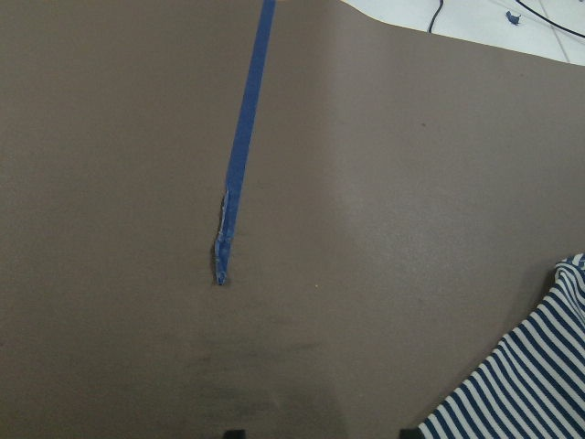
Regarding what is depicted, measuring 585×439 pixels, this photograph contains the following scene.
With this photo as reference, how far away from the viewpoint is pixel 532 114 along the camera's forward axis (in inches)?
12.76

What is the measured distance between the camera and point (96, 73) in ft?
0.880

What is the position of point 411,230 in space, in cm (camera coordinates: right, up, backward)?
(6.8, -0.5, -24.4)

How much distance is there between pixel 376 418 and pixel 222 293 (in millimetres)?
89

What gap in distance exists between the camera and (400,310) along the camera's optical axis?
21.5cm

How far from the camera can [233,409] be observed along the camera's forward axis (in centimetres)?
17.7

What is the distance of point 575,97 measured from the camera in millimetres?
348

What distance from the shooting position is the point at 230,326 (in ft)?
0.642

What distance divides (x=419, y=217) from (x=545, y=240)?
3.17 inches

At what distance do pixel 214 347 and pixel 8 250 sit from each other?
0.350 ft

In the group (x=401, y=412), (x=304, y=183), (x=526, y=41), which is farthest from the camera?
(x=526, y=41)

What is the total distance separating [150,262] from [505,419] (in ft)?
0.594

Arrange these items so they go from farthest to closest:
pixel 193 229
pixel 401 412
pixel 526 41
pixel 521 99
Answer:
pixel 526 41
pixel 521 99
pixel 193 229
pixel 401 412

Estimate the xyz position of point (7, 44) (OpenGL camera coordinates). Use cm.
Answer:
(-18.2, 11.3, -26.9)

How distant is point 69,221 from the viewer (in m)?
0.210

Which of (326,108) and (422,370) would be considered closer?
(422,370)

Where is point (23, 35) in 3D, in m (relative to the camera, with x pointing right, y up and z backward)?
(-0.176, 0.122, -0.276)

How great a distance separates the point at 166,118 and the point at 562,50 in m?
0.599

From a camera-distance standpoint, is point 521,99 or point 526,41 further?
point 526,41

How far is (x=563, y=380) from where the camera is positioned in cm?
20.7

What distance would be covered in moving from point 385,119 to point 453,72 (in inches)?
3.59

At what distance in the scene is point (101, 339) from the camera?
7.20 inches
